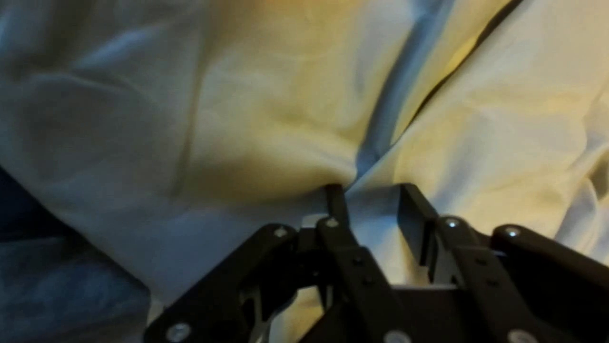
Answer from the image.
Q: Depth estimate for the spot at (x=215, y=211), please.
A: Around 5.3 in.
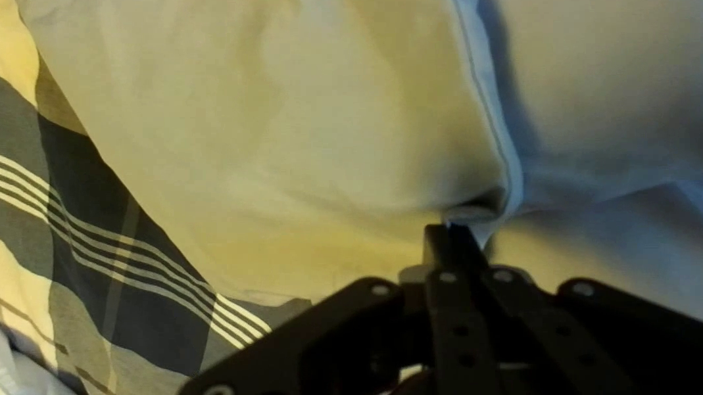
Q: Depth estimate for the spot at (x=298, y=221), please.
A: Around 8.5 in.
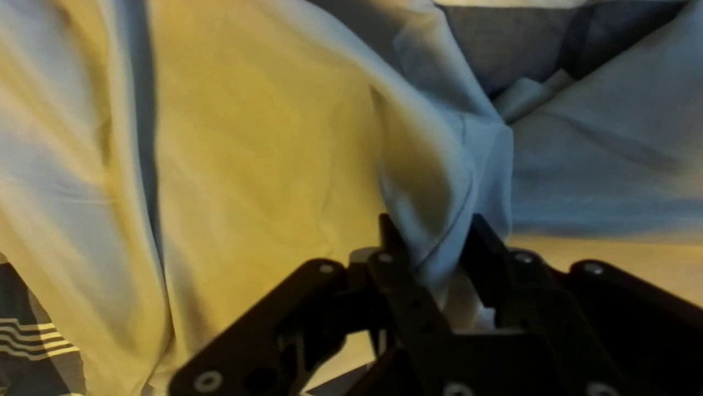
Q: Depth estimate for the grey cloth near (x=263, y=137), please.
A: Around 8.4 in.
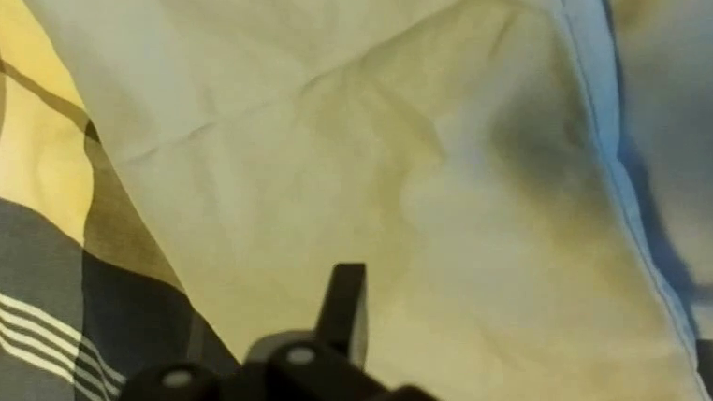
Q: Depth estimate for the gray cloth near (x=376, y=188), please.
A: Around 10.6 in.
